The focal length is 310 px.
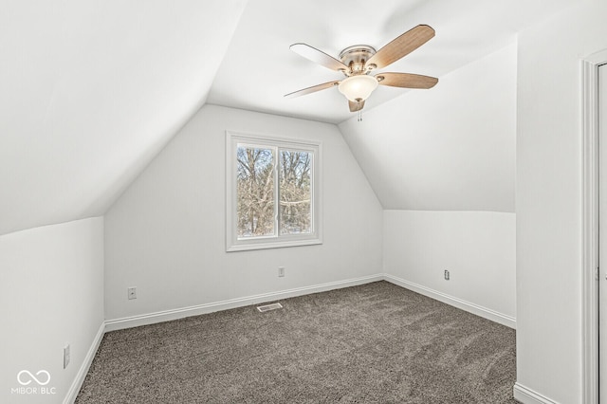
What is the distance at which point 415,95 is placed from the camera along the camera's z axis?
288 cm

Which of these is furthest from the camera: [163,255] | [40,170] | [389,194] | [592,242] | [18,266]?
[389,194]

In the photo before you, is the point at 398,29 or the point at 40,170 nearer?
the point at 40,170

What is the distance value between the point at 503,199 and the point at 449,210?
2.28ft

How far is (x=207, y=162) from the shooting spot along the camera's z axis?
3.35 m

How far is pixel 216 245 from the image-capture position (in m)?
3.41

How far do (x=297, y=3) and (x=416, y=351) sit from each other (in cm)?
261

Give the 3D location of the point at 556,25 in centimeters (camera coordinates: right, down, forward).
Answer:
(140, -98, 170)

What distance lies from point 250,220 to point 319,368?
6.32 ft

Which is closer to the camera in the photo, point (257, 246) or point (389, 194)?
point (257, 246)

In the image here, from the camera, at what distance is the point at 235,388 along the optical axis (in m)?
2.03

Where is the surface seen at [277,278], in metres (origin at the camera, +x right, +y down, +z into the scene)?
(-0.32, 0.94, 3.77)

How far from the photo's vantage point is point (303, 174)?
13.3ft

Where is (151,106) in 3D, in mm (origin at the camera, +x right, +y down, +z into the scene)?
(-772, -483, 1554)

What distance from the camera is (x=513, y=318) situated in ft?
9.58

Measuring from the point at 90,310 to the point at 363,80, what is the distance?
104 inches

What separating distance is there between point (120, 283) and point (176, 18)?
2.72 m

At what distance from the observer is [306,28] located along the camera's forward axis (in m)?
1.92

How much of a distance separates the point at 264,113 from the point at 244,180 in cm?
84

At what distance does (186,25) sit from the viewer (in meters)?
1.18

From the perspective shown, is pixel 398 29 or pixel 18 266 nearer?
pixel 18 266

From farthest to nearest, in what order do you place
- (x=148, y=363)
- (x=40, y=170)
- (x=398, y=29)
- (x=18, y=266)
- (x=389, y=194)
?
(x=389, y=194), (x=148, y=363), (x=398, y=29), (x=18, y=266), (x=40, y=170)

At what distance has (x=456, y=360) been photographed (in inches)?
91.7
